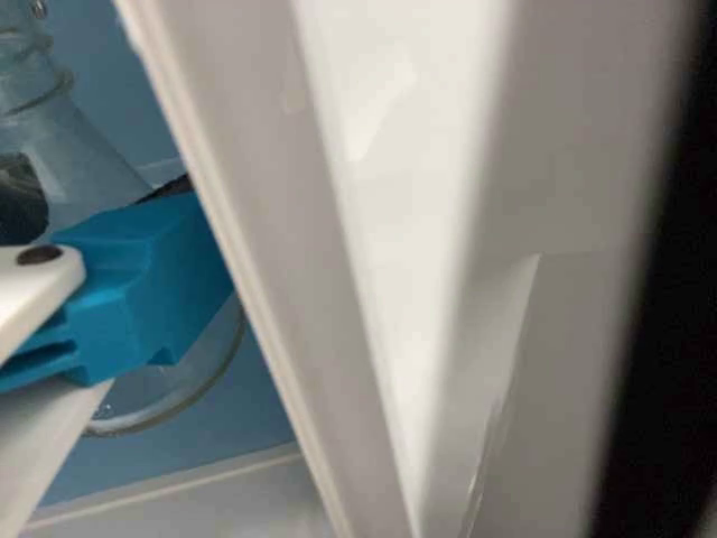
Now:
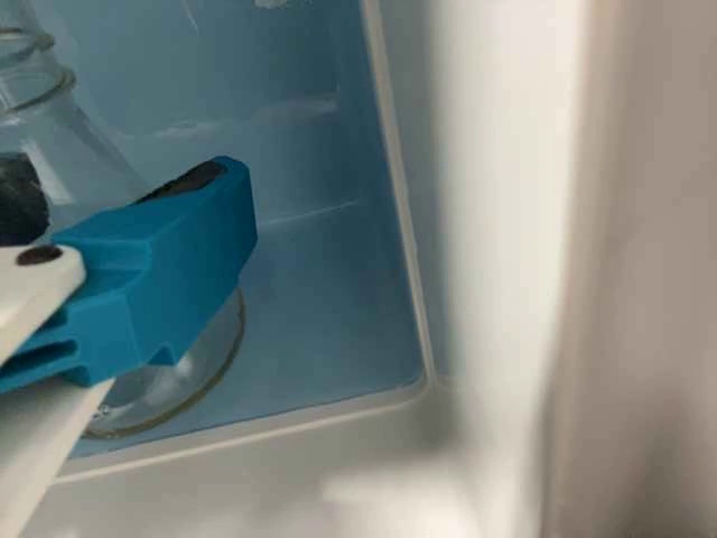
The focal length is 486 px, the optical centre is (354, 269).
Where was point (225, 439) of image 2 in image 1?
[163, 487]
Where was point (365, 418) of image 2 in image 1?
[284, 464]
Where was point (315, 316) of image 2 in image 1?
[250, 372]
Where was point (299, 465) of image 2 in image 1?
[224, 508]
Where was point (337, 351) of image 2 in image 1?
[266, 404]
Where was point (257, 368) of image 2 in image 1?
[195, 421]
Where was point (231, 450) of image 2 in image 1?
[167, 496]
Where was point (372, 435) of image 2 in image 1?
[288, 478]
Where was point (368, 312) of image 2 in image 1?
hidden
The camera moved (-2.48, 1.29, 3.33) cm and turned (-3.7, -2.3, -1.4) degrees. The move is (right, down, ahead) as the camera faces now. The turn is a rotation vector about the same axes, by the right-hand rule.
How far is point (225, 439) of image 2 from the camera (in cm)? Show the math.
In image 1: (163, 487)
Lens distortion: small
Without the rotation = (163, 487) rotated by (3.7, 2.3, 1.4) degrees = (185, 443)
Disparity in x = 185 - 225 = -40 px
Pixels from centre = 185 - 354 = -169 px
Depth = (focal length * move right - pixels from centre * move ahead) / disparity = (486 * (-2.48) - (-169) * 3.33) / (-40) = (-1205.28 - (-562.77)) / (-40) = -642.51 / (-40) = 16.1 cm
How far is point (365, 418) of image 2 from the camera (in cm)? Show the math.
In image 1: (284, 464)
Lens distortion: small
Without the rotation = (284, 464) rotated by (3.7, 2.3, 1.4) degrees = (301, 426)
Disparity in x = 301 - 365 = -64 px
Pixels from centre = 301 - 354 = -53 px
Depth = (focal length * move right - pixels from centre * move ahead) / disparity = (486 * (-2.48) - (-53) * 3.33) / (-64) = (-1205.28 - (-176.49)) / (-64) = -1028.79 / (-64) = 16.1 cm
